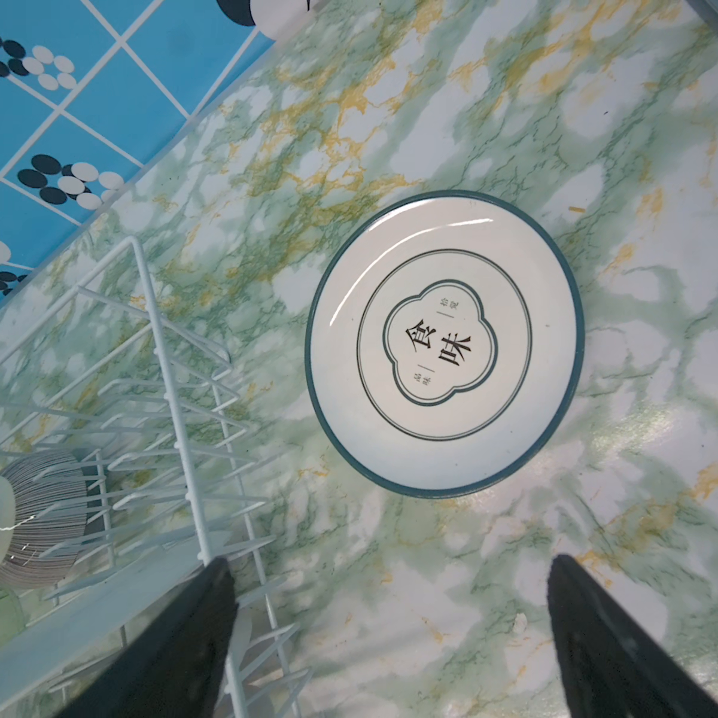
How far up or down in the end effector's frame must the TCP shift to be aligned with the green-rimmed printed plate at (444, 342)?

Down by 2.3 centimeters.

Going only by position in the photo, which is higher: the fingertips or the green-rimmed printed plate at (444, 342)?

The green-rimmed printed plate at (444, 342).

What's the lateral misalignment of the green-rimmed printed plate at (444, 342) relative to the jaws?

Right by 3.8 centimeters.

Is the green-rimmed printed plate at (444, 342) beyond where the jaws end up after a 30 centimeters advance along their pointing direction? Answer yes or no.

No.

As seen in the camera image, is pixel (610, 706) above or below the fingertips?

Below.

